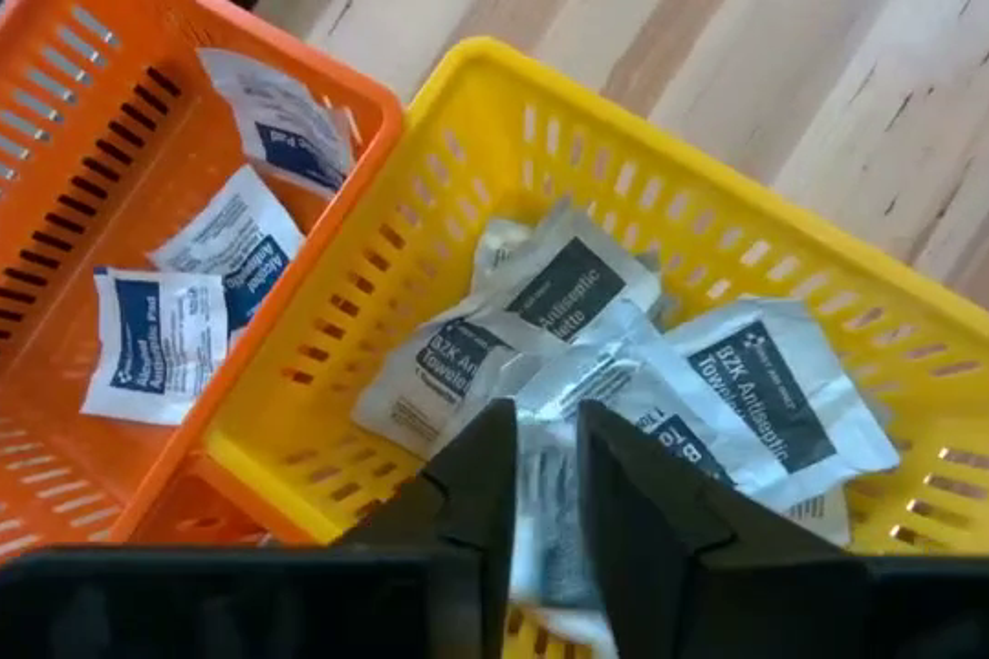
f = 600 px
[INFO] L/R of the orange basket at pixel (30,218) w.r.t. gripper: left
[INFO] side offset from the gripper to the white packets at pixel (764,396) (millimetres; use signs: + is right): +53
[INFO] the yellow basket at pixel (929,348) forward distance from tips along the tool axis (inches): 1
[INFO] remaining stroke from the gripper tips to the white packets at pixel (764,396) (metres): 0.03
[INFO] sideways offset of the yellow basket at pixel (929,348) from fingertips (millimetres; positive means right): +84
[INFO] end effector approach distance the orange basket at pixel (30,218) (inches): 3
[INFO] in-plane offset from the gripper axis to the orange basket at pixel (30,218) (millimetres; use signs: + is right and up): [-153, +27]
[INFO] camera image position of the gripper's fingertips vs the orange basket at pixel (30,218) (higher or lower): lower
